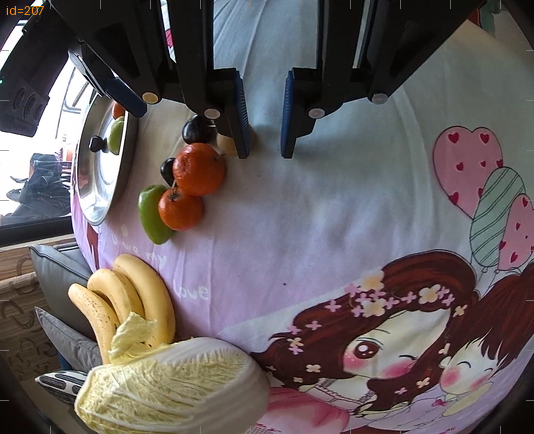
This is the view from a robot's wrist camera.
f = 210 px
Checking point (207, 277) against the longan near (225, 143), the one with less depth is the longan near (225, 143).
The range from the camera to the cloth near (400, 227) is eleven centimetres.
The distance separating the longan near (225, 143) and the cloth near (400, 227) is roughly thirteen centimetres.
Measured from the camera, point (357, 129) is eleven centimetres away.
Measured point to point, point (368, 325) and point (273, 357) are nine centimetres apart.
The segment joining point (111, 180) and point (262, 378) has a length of thirty-three centimetres.
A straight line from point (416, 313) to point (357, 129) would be fourteen centimetres long.
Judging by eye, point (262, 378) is fourteen centimetres from the camera.
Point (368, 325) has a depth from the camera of twelve centimetres.
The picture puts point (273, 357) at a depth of fifteen centimetres.
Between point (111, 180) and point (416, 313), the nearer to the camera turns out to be point (416, 313).
